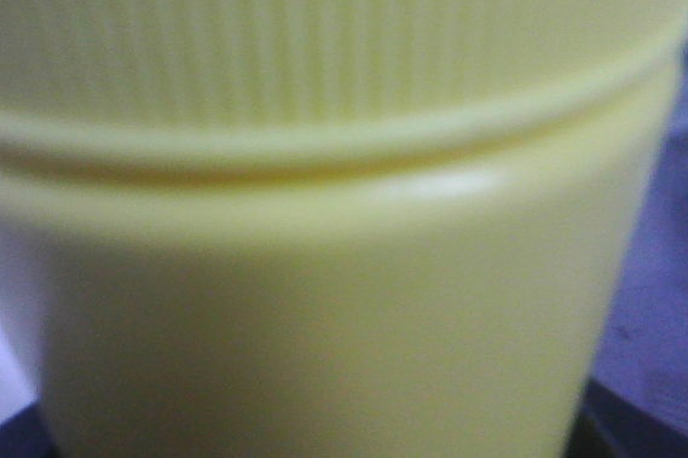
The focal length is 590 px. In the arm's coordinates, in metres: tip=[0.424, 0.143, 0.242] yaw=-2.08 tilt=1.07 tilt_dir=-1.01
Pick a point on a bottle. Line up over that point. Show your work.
Bottle: at (307, 175)
Going straight down, the gripper lands at: (321, 358)
Offset right in the image ≈ -0.044 m
Offset up in the image ≈ 0.002 m
Image right, in the arm's axes = (cos(yaw), sin(yaw)) = (cos(-2.08), sin(-2.08)) = (-0.487, -0.873)
Image up, in the arm's axes = (-sin(yaw), cos(yaw)) = (0.873, -0.487)
Move = offset right × image right + offset up × image up = -0.044 × (-0.487, -0.873) + 0.002 × (0.873, -0.487) = (0.023, 0.037) m
Target = tip + move = (0.424, 0.143) + (0.023, 0.037) = (0.447, 0.180) m
Length of the move = √(0.023² + 0.037²) = 0.044 m
Lined up before the move (within 0.02 m)? 0.044 ≥ 0.02, so no
